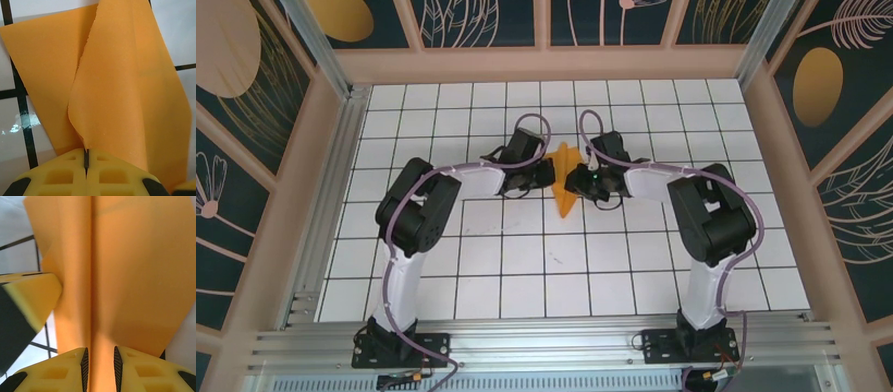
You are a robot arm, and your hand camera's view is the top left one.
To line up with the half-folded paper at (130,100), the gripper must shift right.
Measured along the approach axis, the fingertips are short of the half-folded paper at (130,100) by 20 mm.
